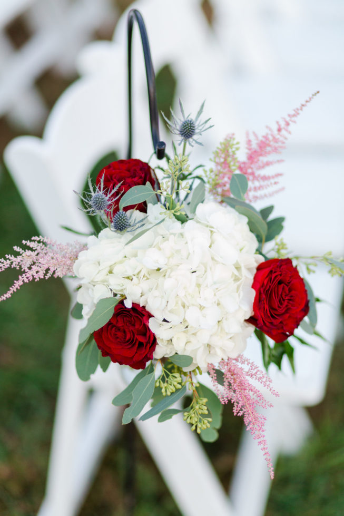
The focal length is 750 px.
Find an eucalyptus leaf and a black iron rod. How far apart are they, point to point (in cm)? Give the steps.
Eucalyptus leaf: at (139, 397), depth ~ 71.1 cm
Black iron rod: at (150, 85), depth ~ 76.1 cm
Offset in the image plane ~ 30.6 cm
Depth offset = 76.1 - 71.1 = 5.0 cm
Straight-line distance = sqrt(offset in the image plane**2 + depth offset**2) = sqrt(30.6**2 + 5.0**2) = 31.0 cm
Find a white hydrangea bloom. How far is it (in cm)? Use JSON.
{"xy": [180, 280], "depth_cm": 68.3}
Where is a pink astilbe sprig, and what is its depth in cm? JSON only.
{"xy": [245, 396], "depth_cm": 70.3}
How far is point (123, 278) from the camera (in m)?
0.700
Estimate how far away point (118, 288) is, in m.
0.695
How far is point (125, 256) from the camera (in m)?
0.707
